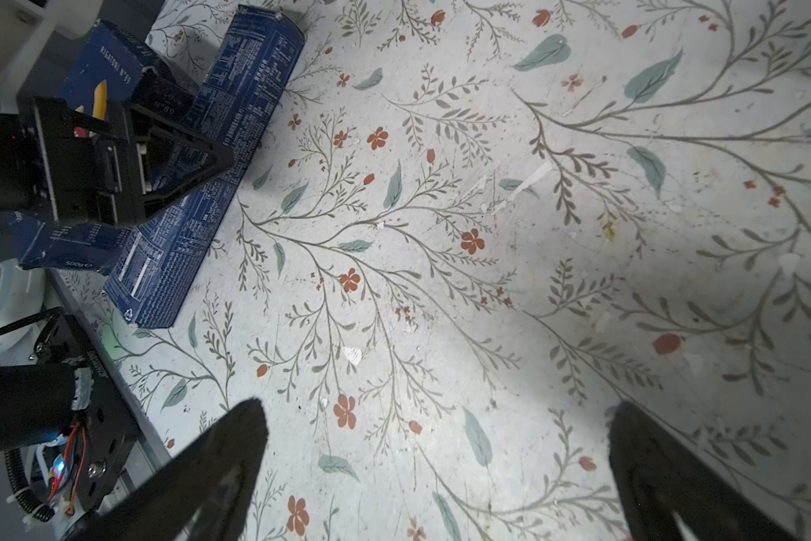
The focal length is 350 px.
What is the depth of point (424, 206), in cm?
22.4
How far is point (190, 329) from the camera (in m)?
0.293
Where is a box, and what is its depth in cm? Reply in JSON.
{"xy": [237, 99], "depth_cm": 28.8}
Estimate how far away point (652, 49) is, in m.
0.186
